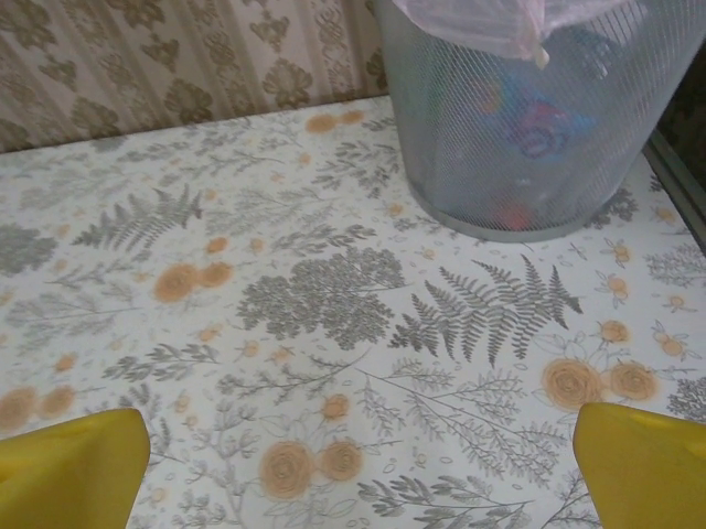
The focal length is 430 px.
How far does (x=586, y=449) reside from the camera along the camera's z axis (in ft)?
0.296

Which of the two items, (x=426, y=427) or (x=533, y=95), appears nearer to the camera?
(x=533, y=95)

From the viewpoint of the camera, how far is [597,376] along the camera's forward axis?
312mm

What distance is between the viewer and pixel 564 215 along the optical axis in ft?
1.194

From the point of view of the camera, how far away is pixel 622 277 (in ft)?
1.163

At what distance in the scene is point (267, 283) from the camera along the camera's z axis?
1.349 feet

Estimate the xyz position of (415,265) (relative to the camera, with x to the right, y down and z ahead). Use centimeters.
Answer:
(5.4, 0.1, 39.7)

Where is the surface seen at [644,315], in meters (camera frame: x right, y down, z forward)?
(0.225, 0.040, 0.333)

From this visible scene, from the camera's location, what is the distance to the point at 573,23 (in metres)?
0.213

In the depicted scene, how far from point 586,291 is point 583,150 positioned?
11.8 cm

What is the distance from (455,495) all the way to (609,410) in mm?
235

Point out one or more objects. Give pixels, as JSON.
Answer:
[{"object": "grey mesh bin", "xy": [485, 165]}]

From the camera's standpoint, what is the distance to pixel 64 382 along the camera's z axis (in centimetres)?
38.3

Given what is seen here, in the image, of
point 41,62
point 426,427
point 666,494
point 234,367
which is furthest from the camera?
point 41,62

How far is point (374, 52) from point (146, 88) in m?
0.309

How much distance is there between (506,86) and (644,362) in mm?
222

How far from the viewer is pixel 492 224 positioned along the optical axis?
0.380 metres

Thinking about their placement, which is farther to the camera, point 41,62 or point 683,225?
point 41,62
